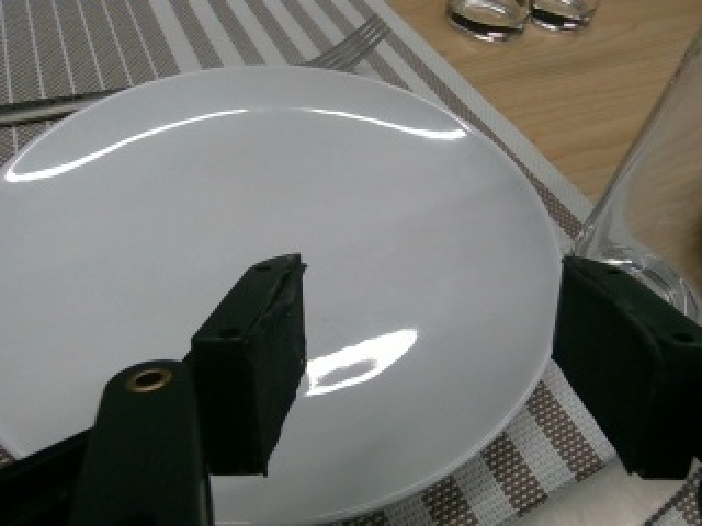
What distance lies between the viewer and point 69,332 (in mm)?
150

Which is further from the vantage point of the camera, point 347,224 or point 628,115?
point 628,115

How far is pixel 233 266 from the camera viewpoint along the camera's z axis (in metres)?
0.17

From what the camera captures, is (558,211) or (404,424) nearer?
(404,424)

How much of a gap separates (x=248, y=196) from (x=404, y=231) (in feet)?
0.21

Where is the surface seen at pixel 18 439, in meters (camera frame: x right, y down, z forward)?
(-0.079, 0.042, 0.119)

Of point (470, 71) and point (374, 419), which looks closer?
point (374, 419)

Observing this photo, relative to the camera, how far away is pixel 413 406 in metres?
0.14

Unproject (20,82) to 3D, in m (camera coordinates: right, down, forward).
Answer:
(-0.158, -0.087, 0.240)

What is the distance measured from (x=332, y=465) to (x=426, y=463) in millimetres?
25

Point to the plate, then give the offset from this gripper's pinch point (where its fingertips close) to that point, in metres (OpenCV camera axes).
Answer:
[191, 239], offset (-0.076, -0.016, 0.068)

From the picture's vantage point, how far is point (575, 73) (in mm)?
295

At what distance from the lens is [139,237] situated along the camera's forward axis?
0.18 metres

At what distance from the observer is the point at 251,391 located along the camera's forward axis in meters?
0.07

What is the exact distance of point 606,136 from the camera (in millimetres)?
254

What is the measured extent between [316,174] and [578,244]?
110mm

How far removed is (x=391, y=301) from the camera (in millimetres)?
170

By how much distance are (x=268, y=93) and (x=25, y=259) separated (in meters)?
0.12
